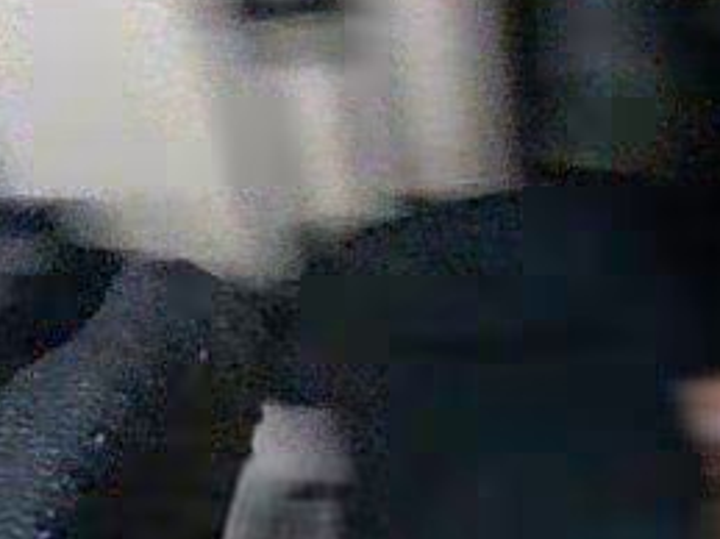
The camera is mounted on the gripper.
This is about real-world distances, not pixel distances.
Now find how far the point at (x=120, y=520) is from the point at (x=6, y=398). Answer: About 0.012 meters
Now find how far the point at (x=12, y=265) is from the point at (x=674, y=56). Answer: About 0.586 meters
Now find how far the point at (x=526, y=365) is from the point at (x=612, y=231). Answer: About 0.157 meters
Say whether the point at (x=12, y=265) is located less than 0.4 meters from the camera that shot this. Answer: No
Distance of the point at (x=6, y=398) from camera < 0.2 meters? Answer: Yes
Distance of the point at (x=120, y=520) from the lens? Answer: About 0.077 meters
